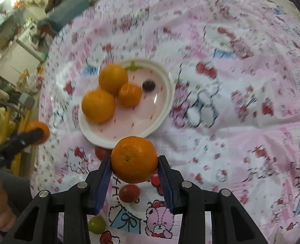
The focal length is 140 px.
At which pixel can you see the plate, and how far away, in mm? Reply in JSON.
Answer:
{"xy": [139, 122], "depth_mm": 238}

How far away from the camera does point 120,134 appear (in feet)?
0.772

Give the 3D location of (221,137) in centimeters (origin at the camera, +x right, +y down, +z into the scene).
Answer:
(11.4, 2.3, 19.3)

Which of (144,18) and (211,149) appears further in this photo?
(144,18)

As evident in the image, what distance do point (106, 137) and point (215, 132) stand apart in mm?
184

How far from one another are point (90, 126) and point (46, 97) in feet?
0.931

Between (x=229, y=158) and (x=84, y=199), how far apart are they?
0.626ft

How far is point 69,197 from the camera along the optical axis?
0.184ft

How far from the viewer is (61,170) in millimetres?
227

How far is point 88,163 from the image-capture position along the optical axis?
0.744 ft

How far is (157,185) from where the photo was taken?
7.24 inches

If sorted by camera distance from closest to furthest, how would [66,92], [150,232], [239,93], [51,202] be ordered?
[51,202] → [150,232] → [239,93] → [66,92]

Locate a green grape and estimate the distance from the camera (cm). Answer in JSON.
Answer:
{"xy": [96, 224], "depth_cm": 15.5}

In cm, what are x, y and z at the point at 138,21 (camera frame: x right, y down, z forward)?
(-2.7, -32.9, 35.5)

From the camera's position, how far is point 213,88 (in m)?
0.211

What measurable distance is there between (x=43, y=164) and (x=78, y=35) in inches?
18.04

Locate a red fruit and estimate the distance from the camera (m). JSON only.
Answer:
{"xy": [129, 193], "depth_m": 0.174}

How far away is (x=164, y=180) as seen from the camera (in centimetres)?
9.2

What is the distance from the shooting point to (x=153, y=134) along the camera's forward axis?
0.220m

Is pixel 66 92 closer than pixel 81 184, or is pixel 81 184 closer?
pixel 81 184
